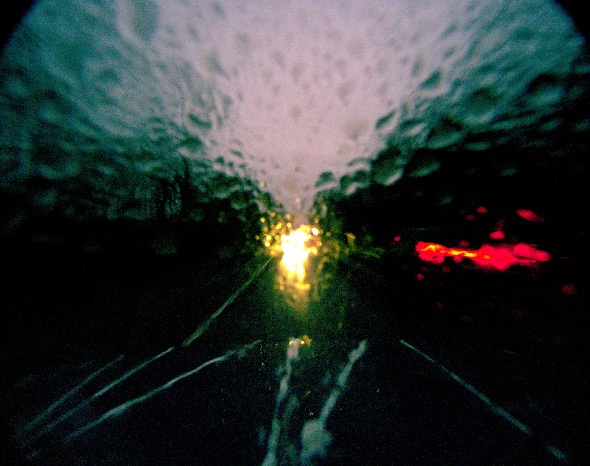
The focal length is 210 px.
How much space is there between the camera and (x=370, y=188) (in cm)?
4812

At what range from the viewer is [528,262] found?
2499 mm

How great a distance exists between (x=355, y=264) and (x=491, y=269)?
7.94 metres

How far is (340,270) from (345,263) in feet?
7.53

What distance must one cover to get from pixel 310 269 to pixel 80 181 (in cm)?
1144

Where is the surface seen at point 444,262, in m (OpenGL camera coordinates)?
(2.80, -0.50, -3.90)

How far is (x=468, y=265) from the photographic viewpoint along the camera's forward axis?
3.31 metres

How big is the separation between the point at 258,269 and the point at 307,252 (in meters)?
8.09

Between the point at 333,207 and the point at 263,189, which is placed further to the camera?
the point at 333,207

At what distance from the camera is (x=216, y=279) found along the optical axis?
8.72 m

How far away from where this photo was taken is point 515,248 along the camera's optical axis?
277 cm

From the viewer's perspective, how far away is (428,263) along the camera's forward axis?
433cm

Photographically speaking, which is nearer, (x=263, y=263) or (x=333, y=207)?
(x=263, y=263)

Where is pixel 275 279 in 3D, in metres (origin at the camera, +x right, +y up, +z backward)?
(-0.77, -1.63, -7.68)

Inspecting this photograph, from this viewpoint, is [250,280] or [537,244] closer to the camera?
[537,244]

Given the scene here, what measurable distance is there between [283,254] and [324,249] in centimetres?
543

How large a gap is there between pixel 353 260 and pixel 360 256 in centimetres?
268

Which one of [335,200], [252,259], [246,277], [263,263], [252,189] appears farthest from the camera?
[335,200]

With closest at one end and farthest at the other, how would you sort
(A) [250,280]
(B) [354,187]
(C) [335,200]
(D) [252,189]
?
(A) [250,280] < (D) [252,189] < (B) [354,187] < (C) [335,200]

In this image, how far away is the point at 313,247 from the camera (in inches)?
901

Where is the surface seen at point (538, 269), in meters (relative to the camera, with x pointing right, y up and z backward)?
(2.80, -0.39, -2.40)

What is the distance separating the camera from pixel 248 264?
1318cm

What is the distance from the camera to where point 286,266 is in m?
10.5
